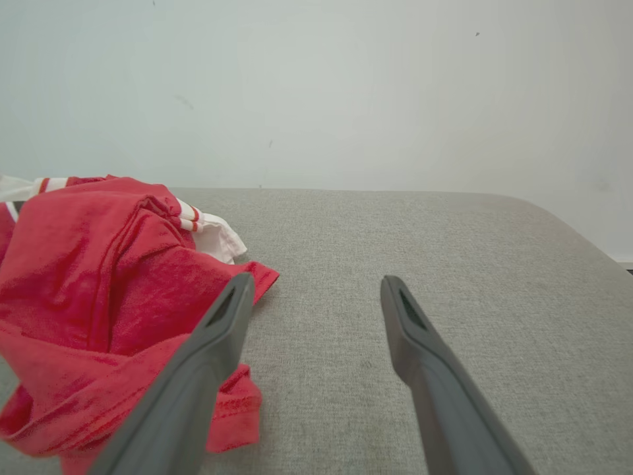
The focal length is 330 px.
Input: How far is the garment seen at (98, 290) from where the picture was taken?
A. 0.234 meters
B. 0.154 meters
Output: B.
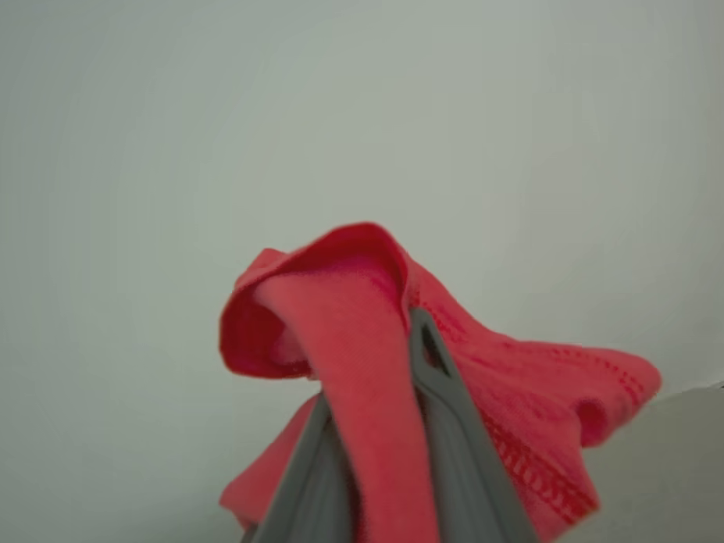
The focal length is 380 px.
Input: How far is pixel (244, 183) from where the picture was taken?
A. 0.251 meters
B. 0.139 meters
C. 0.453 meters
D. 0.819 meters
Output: C.
